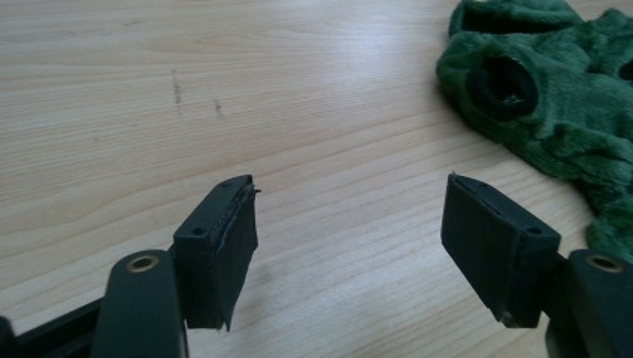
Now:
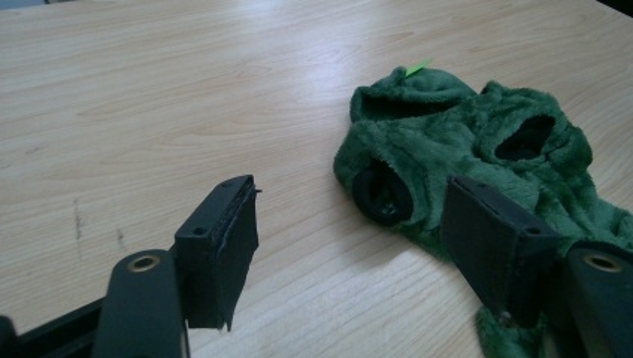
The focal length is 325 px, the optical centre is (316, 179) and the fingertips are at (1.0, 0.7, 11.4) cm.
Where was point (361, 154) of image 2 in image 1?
[474, 54]
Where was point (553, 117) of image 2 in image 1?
out of view
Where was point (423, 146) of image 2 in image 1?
[538, 57]
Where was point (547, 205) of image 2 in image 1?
out of view
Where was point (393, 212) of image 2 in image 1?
[516, 102]
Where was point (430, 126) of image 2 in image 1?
[541, 43]
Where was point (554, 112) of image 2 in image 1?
out of view
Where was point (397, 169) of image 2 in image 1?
[522, 62]
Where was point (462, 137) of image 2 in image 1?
[576, 58]
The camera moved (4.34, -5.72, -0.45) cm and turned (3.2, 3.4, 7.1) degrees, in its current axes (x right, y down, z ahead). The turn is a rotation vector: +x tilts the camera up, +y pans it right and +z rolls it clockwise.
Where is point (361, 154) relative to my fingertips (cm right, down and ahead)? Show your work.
Same point in image 1: (474, 54)
Lens distortion: small
Without the rotation = (474, 54) rotated by (-3.2, -3.4, -7.1) degrees = (433, 61)
Shift in y = 61 − 154 = -93 px
Pixels from centre = 61 − 179 = -118 px
Depth = (focal length × move down − pixels from centre × move ahead) ÷ shift = (325 × (-5.72) − (-118) × (-0.45)) ÷ (-93) = (-1859 − 53.1) ÷ (-93) = -1912.1 ÷ (-93) = 20.6 cm
Right of the camera = (x − centre x) × depth ÷ focal length = (361 − 316) × 20.6 ÷ 325 = 2.9 cm
Down from the camera = (y − centre y) × depth ÷ focal length = (154 − 179) × 20.6 ÷ 325 = -1.6 cm
Offset = (right, down, depth) − fingertips = (2.9, -1.6, 20.6) − (1.0, 0.7, 11.4) = (1.9, -2.3, 9.2) cm
Between the fingers? no
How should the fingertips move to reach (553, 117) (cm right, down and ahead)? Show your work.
Same point in image 1: out of view, so can't triangulate
Depth ≈ 22.0 cm
Right of the camera ≈ 16.2 cm
Down from the camera ≈ -4.3 cm
Offset = (right, down, depth) − fingertips = (16.2, -4.3, 22.0) − (1.0, 0.7, 11.4) = (15.2, -5.0, 10.6) cm
Between the fingers? no
